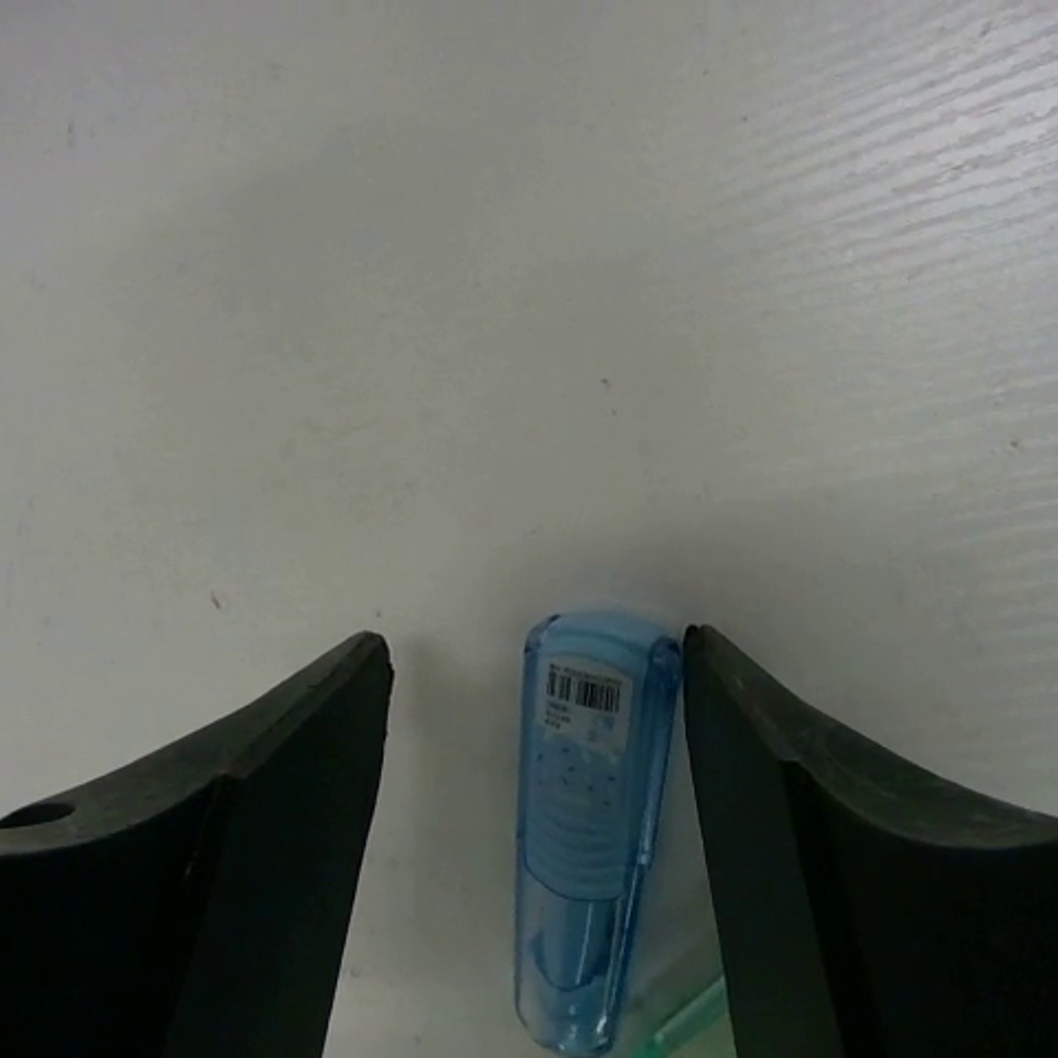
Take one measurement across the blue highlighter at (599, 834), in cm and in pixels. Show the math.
Actual size ≈ 2.3 cm
Edges: (519, 827), (652, 839)
Size in the image = √((652 − 519)² + (839 − 827)²) = 134 px
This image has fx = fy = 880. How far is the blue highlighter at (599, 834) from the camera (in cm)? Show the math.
Depth = focal length × actual size / size in the image = 880 × 2.3 / 134 = 15.1 cm
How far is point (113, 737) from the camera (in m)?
0.20
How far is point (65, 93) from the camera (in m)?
0.18
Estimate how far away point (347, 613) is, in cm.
17.4
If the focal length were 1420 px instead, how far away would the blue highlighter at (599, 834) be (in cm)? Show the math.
Depth = focal length × actual size / size in the image = 1420 × 2.3 / 134 = 24.4 cm
